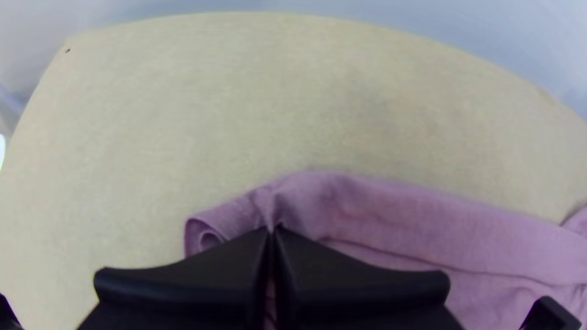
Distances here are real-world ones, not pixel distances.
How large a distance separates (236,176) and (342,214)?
0.058 m

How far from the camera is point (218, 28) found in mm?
178

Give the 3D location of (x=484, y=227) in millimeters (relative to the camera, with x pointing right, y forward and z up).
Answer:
(116, 118, -36)

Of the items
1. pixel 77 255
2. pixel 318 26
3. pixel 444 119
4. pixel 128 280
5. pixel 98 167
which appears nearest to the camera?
pixel 128 280

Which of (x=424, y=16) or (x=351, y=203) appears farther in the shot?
(x=424, y=16)

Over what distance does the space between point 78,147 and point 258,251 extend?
156 mm

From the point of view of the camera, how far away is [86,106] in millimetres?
144

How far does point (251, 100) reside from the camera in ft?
0.493

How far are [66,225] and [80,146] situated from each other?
0.057m

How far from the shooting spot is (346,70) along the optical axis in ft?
0.544

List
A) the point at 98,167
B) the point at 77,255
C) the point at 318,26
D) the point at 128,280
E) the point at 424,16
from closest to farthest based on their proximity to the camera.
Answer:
the point at 128,280, the point at 77,255, the point at 98,167, the point at 318,26, the point at 424,16

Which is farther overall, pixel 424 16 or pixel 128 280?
pixel 424 16

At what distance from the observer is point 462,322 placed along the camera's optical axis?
0.102 m

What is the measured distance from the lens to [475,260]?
0.115 meters

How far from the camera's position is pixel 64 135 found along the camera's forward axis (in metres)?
0.134

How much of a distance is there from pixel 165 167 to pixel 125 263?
5.9cm

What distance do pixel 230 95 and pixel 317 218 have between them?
0.091 meters

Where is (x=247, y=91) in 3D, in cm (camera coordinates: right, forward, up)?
(-2.8, 15.3, 4.6)

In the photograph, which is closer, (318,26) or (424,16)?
(318,26)

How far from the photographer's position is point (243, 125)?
5.64 inches

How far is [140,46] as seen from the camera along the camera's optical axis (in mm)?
170

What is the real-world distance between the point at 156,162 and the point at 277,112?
0.251 feet

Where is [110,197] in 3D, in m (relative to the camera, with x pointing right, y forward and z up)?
(-0.107, 0.121, -0.019)
